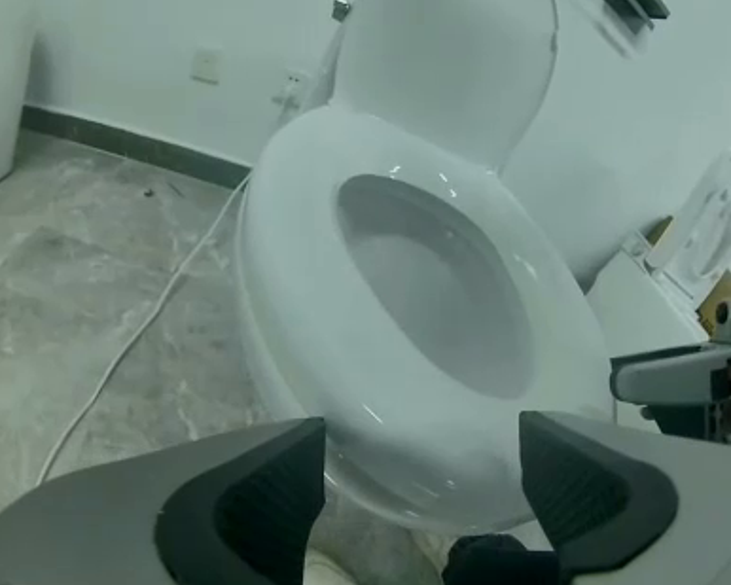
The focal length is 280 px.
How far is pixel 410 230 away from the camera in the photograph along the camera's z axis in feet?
1.47

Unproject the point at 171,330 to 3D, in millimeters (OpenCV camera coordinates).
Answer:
(-368, 75, 503)

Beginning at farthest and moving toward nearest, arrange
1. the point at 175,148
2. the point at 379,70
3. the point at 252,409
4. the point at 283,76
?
the point at 175,148, the point at 283,76, the point at 252,409, the point at 379,70

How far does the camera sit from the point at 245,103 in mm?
664

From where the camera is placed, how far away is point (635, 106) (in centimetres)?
54.7

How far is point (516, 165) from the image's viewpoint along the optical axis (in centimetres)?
74.9

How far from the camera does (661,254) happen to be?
1.832 ft

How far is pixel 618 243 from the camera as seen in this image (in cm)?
92.1

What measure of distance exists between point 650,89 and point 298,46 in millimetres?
1076

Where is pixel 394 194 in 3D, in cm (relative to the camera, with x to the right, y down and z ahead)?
(3.9, -13.7, 38.0)

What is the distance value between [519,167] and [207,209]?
937 mm

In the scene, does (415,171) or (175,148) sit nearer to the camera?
(415,171)

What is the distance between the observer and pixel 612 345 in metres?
0.70

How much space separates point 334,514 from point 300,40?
3.213ft

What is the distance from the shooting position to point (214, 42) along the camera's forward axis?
0.55 m

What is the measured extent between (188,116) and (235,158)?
0.19 meters

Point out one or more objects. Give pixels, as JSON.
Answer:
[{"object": "seat", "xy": [557, 305]}]
